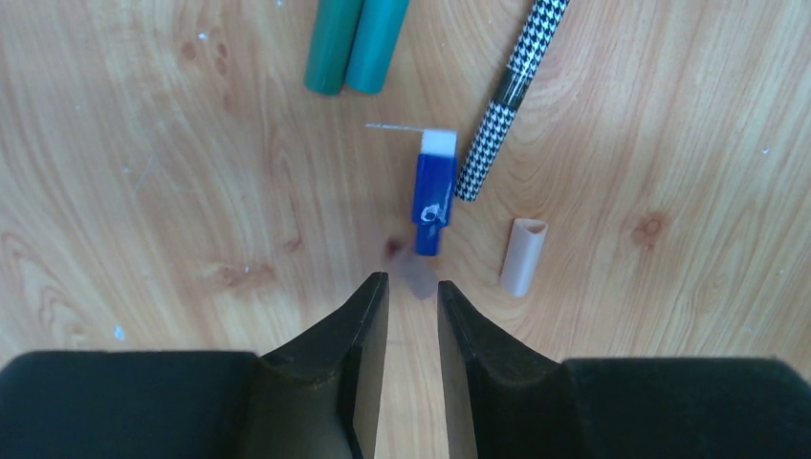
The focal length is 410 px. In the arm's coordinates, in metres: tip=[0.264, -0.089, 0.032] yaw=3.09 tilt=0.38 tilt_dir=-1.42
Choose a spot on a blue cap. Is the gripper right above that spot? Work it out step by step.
Blue cap: pixel (427, 241)
Going straight down, the gripper lands at: (416, 252)
Gap right in the picture ~ 0.005 m
Gap up in the picture ~ 0.011 m
Picture right, in the arm's axes = (cos(yaw), sin(yaw)) = (cos(3.09), sin(3.09)) = (-0.999, 0.052)
Picture up, in the arm's axes = (-sin(yaw), cos(yaw)) = (-0.052, -0.999)
Move = gap right * picture right + gap up * picture up = 0.005 * (-0.999, 0.052) + 0.011 * (-0.052, -0.999) = (-0.006, -0.011) m
New position = tip + move = (0.264, -0.089) + (-0.006, -0.011) = (0.258, -0.100) m
Length of the move = sqrt((-0.006)**2 + (-0.011)**2) = 0.013 m
Lined up (within 0.02 m)? 0.013 < 0.02, so yes
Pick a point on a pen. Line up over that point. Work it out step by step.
Pen: pixel (493, 120)
Going straight down, the gripper lands at: (416, 252)
Gap right in the picture ~ 0.025 m
Gap up in the picture ~ 0.056 m
Picture right, in the arm's axes = (cos(yaw), sin(yaw)) = (cos(3.09), sin(3.09)) = (-0.999, 0.052)
Picture up, in the arm's axes = (-sin(yaw), cos(yaw)) = (-0.052, -0.999)
Move = gap right * picture right + gap up * picture up = 0.025 * (-0.999, 0.052) + 0.056 * (-0.052, -0.999) = (-0.028, -0.055) m
New position = tip + move = (0.264, -0.089) + (-0.028, -0.055) = (0.236, -0.144) m
Length of the move = sqrt((-0.028)**2 + (-0.055)**2) = 0.062 m
Lined up already (within 0.02 m)? 0.062 >= 0.02, so no
